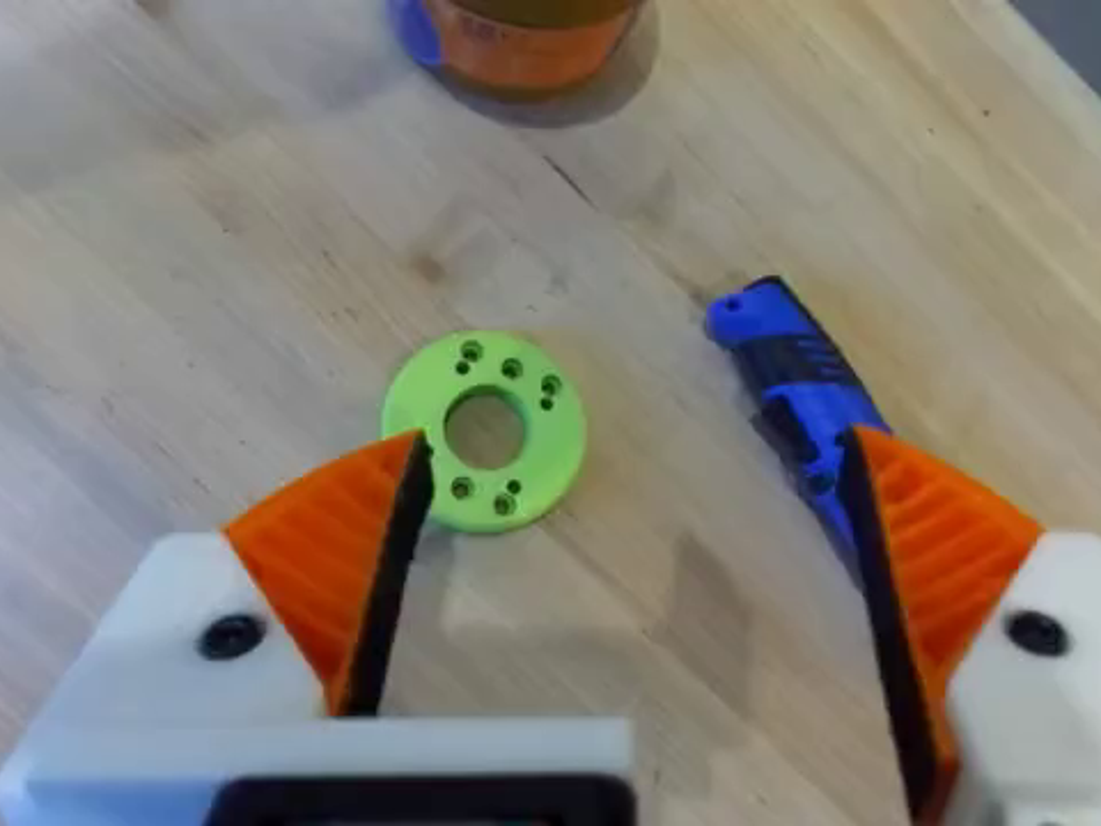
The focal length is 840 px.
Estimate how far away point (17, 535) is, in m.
0.32
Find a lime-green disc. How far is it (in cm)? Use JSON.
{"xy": [489, 501], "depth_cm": 35.8}
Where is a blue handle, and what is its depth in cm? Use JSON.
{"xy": [801, 379], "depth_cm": 39.4}
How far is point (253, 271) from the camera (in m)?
0.37
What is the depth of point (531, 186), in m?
0.42
